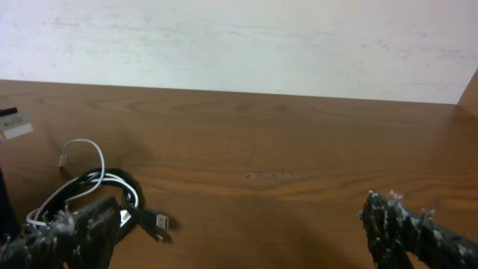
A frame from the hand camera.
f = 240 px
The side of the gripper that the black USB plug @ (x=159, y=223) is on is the left.
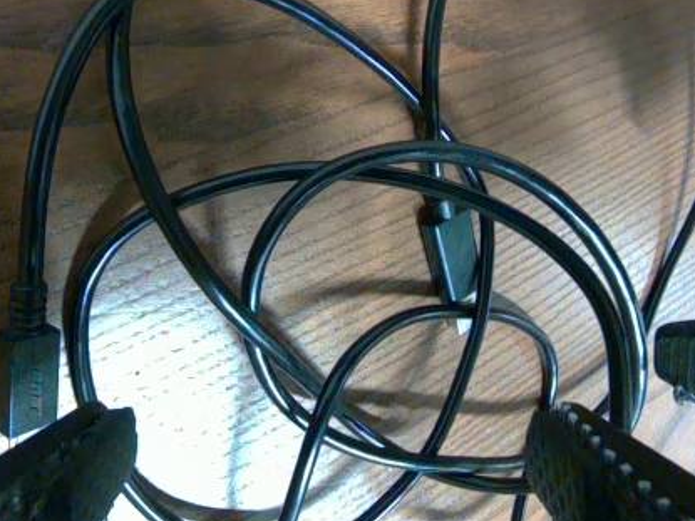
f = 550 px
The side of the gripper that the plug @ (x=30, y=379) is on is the left.
